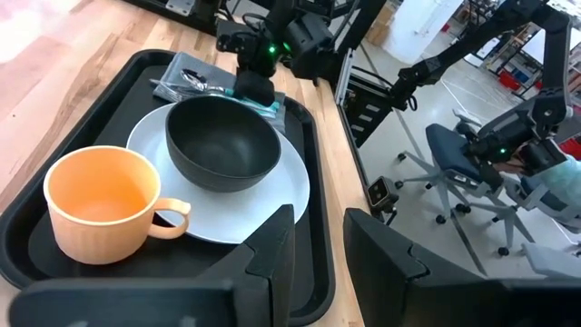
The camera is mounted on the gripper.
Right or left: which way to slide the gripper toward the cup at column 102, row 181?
My answer: left.

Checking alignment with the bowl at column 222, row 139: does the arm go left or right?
Looks like left.

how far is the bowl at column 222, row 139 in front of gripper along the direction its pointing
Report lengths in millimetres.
338 millimetres more.

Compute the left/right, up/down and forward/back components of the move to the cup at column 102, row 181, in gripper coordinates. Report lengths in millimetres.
In the gripper frame, the offset from the fingertips to the cup at column 102, row 181 is 207 millimetres to the left, 61 millimetres down and 180 millimetres forward.

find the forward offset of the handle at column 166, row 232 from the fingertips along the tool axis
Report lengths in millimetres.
About 178 millimetres, forward only.

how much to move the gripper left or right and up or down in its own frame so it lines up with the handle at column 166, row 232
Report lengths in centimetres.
Move 14.8 centimetres to the left and 12.1 centimetres down.

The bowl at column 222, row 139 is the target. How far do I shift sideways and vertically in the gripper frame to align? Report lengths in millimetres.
The in-plane displacement from the gripper axis to the bowl at column 222, row 139 amounts to 118 millimetres to the left and 59 millimetres down.

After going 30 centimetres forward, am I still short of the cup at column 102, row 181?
nope

